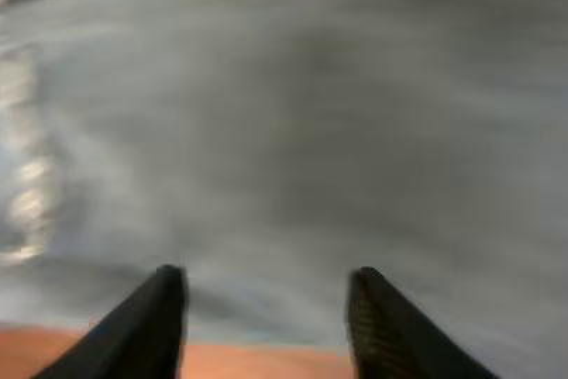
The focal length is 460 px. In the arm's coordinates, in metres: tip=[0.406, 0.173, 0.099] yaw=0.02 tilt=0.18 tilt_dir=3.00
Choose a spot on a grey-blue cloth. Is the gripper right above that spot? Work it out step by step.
Grey-blue cloth: pixel (312, 112)
Spot straight below the gripper: (310, 110)
Offset right in the image ≈ 0.001 m
Offset up in the image ≈ 0.000 m
Image right, in the arm's axes = (cos(yaw), sin(yaw)) = (cos(0.02), sin(0.02)) = (1.000, 0.020)
Image up, in the arm's axes = (-sin(yaw), cos(yaw)) = (-0.020, 1.000)
Move = offset right × image right + offset up × image up = 0.001 × (1.000, 0.020) + 0.000 × (-0.020, 1.000) = (0.001, 0.000) m
Target = tip + move = (0.406, 0.173) + (0.001, 0.000) = (0.407, 0.173) m
Distance to move = √(0.001² + 0.000²) = 0.001 m
Lined up (within 0.02 m)? 0.001 < 0.02, so yes
